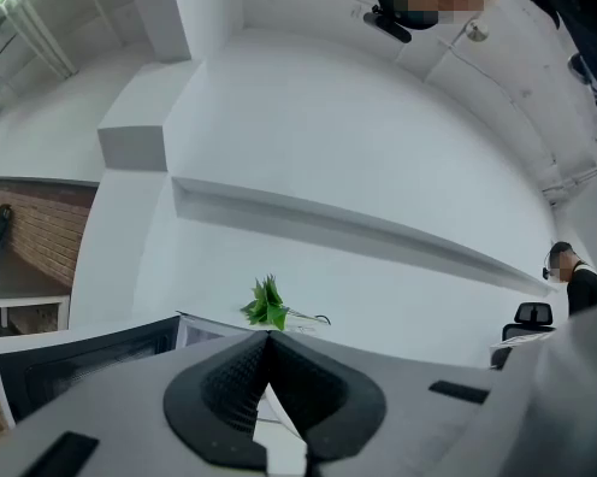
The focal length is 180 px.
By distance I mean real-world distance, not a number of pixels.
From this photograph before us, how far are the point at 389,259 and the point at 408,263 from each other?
0.460ft

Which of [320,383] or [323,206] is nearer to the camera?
[320,383]

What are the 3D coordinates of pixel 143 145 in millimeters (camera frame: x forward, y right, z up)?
(546, -628, 406)

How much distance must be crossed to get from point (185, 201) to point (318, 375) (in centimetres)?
96.7

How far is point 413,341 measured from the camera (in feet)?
2.994

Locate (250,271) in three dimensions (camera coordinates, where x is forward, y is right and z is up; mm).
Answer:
(808, -218, -154)

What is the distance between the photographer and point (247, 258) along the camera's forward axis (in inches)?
32.12

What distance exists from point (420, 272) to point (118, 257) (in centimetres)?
153.3

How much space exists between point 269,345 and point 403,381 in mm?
72

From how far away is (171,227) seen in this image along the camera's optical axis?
0.739 m

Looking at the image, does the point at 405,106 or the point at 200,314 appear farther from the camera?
the point at 405,106

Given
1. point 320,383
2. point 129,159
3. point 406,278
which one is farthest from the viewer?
point 406,278

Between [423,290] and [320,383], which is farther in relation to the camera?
[423,290]

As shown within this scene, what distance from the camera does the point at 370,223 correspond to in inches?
35.48

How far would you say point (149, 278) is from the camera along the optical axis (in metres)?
0.605

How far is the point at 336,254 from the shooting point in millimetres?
907

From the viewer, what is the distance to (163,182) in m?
0.618

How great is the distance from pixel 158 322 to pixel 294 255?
0.657 m

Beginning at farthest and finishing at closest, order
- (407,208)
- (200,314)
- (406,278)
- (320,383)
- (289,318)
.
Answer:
(406,278) > (407,208) > (289,318) > (200,314) > (320,383)

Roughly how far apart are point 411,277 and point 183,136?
4.581 ft

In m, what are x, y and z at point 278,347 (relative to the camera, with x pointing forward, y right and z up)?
(0.092, -0.010, -0.061)

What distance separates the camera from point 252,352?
85 millimetres

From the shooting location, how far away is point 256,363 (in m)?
0.087
